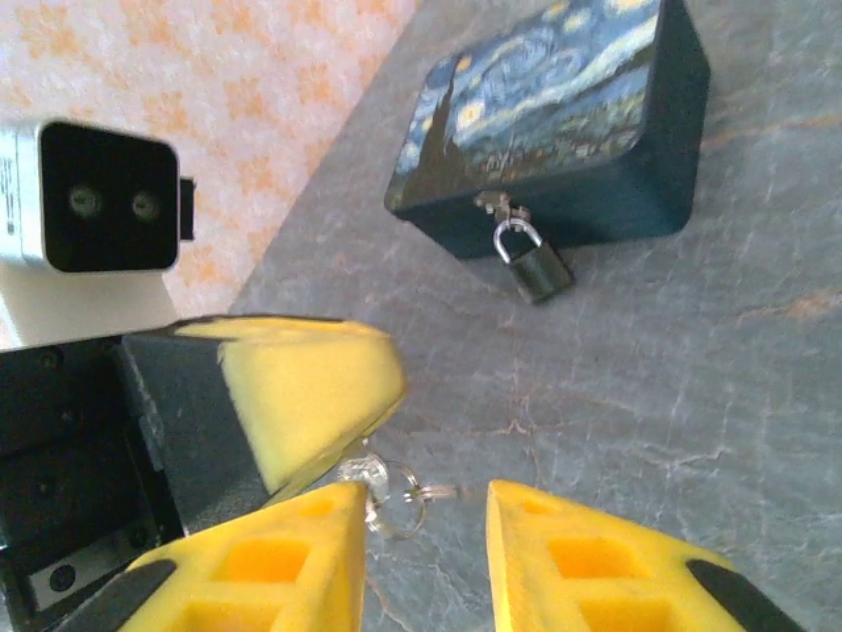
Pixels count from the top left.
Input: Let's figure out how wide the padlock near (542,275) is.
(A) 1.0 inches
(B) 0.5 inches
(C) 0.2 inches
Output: A
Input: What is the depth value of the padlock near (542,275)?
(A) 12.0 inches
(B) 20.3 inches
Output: A
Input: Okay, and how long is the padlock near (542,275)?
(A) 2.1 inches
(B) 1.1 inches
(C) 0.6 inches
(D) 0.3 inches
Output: A
